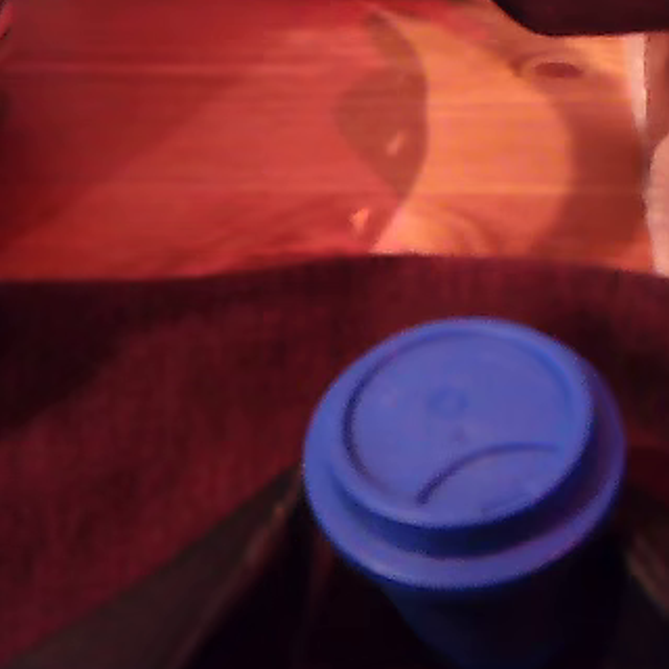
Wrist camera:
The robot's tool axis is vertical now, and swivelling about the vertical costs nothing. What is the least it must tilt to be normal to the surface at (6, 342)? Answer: 43 degrees
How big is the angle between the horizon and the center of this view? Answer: 47 degrees
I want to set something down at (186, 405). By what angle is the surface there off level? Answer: 25 degrees
